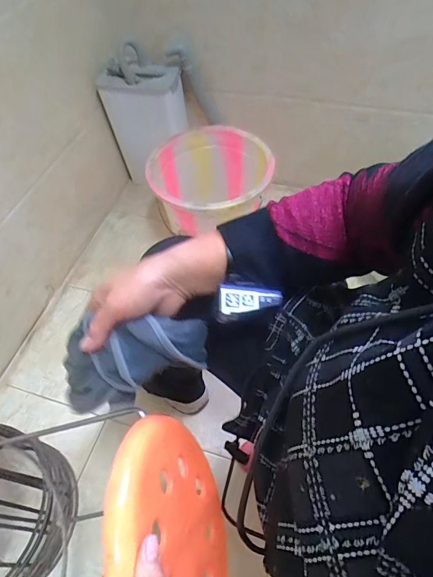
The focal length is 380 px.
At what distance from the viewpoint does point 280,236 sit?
0.385m

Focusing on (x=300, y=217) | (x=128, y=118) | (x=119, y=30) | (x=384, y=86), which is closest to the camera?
(x=300, y=217)

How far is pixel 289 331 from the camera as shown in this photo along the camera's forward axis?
1.467ft

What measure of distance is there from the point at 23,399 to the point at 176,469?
2.158 ft

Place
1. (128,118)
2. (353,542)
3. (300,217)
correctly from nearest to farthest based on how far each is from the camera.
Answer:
(353,542) → (300,217) → (128,118)

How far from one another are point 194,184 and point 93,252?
0.399 meters

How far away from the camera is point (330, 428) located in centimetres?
19.9

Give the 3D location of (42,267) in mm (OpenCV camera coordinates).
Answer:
(-467, -55, 1025)

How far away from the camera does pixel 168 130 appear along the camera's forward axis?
1113 mm

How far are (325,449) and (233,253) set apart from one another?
0.741 ft

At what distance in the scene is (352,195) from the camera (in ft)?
1.206

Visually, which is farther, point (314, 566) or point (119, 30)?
point (119, 30)

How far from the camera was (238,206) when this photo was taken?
882 millimetres

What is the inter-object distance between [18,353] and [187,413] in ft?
1.552

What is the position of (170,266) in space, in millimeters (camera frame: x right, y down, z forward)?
(-47, -23, 385)

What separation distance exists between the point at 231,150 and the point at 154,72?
0.287 meters

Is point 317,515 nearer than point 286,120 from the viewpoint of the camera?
Yes

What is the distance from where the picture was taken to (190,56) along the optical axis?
3.285 ft

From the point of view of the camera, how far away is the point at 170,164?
1.080 m

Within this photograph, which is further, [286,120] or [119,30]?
[286,120]

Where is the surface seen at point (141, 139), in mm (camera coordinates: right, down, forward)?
(-228, -455, 1165)

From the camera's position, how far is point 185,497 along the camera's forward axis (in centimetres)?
39.9

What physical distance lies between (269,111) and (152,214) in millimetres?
467
